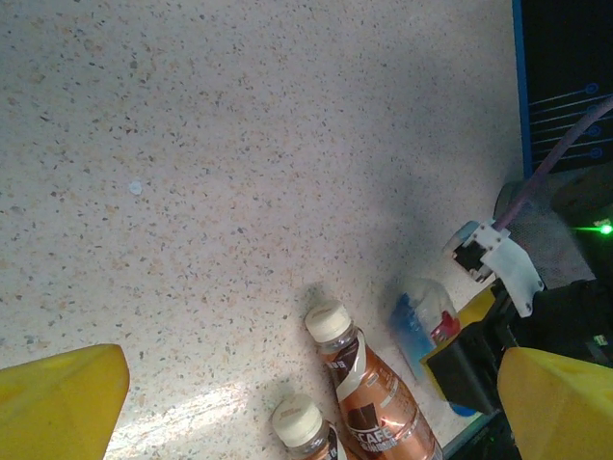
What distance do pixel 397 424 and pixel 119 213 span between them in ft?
0.782

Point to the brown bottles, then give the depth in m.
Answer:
(305, 424), 0.248 m

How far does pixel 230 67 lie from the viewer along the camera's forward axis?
258 mm

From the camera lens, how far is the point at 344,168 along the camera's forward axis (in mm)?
332

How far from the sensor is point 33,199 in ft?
0.588

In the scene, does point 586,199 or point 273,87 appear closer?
point 586,199

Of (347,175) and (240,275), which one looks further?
(347,175)

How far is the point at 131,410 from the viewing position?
0.204m

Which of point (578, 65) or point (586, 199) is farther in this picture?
point (578, 65)

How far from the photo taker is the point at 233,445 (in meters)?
0.245

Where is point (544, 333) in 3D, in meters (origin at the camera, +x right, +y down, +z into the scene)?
(0.165, 0.071, 0.257)

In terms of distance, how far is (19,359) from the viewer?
0.567 ft

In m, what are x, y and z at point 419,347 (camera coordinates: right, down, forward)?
(0.107, 0.111, 0.353)

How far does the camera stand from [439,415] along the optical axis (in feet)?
1.372

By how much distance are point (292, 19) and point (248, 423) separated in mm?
305

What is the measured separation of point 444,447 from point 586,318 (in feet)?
0.868

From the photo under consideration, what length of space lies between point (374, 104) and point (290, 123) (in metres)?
0.115

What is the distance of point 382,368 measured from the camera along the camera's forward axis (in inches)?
11.25
